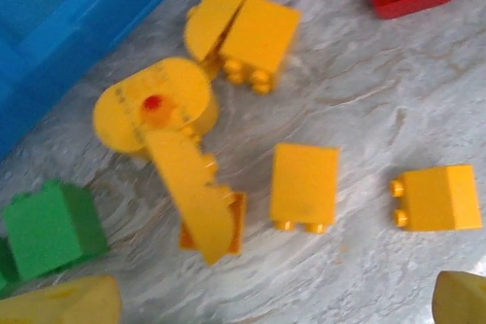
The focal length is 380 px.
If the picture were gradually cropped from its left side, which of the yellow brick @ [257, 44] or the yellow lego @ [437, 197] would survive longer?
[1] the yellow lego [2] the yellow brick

1

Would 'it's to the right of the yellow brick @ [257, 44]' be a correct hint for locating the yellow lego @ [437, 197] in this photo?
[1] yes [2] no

1

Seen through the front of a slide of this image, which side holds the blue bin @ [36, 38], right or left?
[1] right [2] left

2

